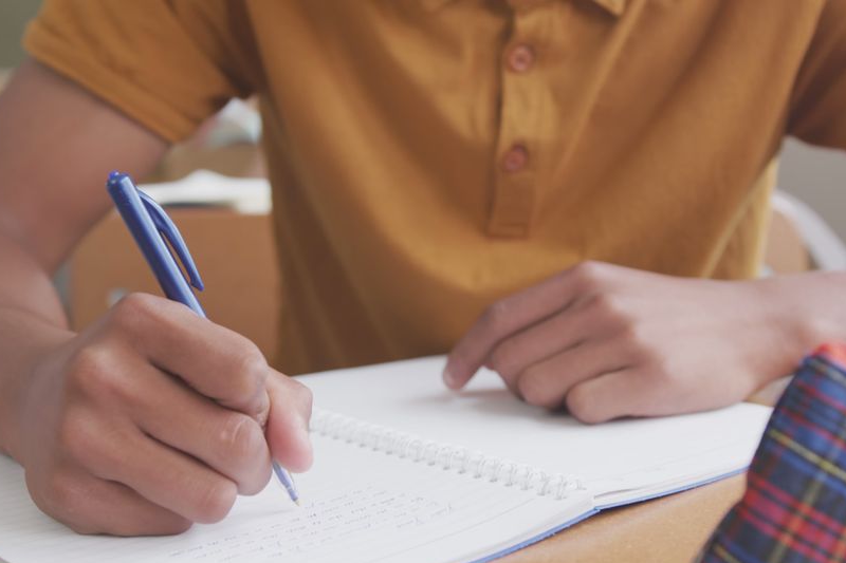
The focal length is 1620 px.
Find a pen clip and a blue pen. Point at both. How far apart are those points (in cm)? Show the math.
Pen clip: pixel (172, 239), depth ≈ 58.0 cm
Blue pen: pixel (164, 260), depth ≈ 56.2 cm
Gap across the image ≈ 0.8 cm
Depth gap = 58.0 − 56.2 = 1.8 cm
Distance = √(gap across the image² + depth gap²) = √(0.8² + 1.8²) = 2.0 cm
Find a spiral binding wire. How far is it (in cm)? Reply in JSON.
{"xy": [441, 454], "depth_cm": 62.4}
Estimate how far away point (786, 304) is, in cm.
77.5
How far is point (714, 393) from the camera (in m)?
0.714
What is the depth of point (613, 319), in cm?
72.1
